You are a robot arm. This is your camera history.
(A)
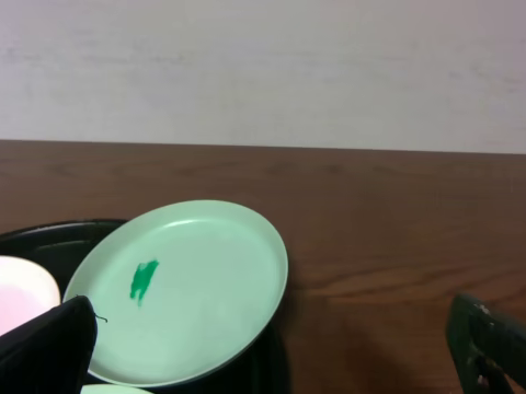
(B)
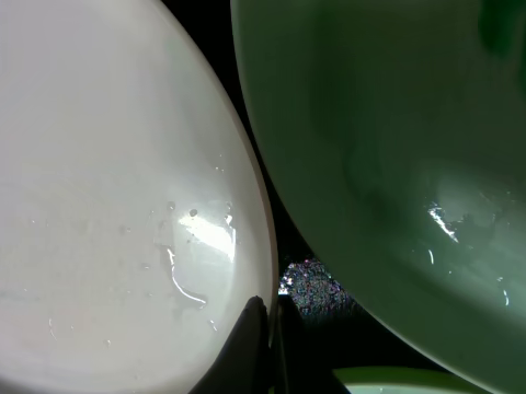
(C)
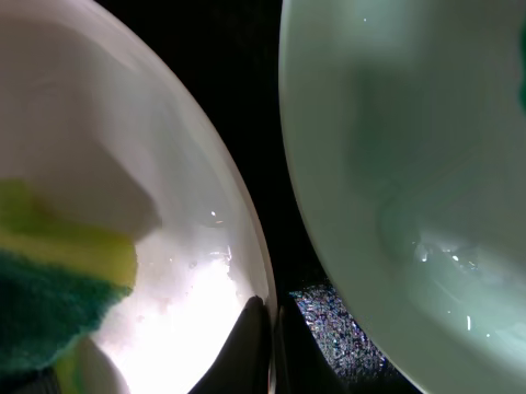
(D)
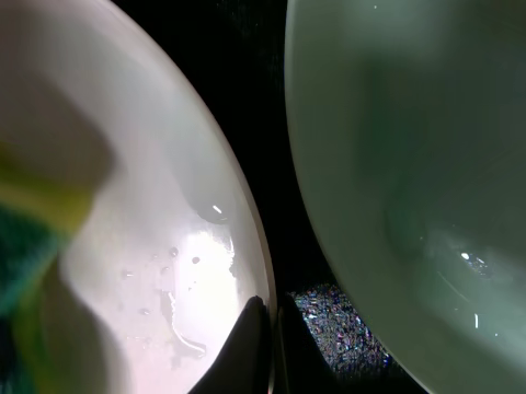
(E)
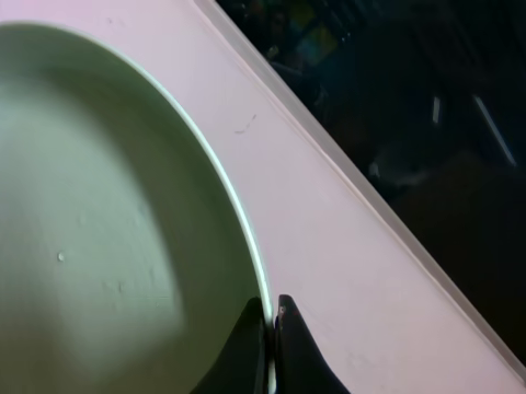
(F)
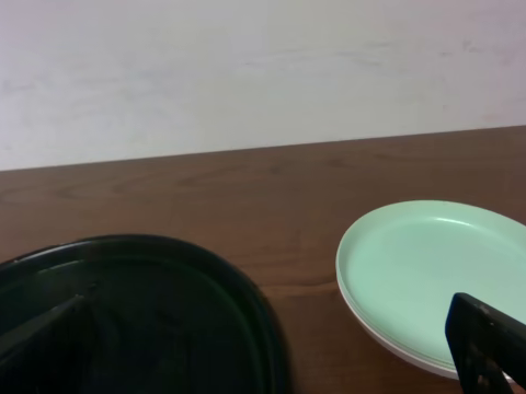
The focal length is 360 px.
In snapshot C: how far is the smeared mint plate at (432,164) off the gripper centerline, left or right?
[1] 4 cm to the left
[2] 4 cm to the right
2
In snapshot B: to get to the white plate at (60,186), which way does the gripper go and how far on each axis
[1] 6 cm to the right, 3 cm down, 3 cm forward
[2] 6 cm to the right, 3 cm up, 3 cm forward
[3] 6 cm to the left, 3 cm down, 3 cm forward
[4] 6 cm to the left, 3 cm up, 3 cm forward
4
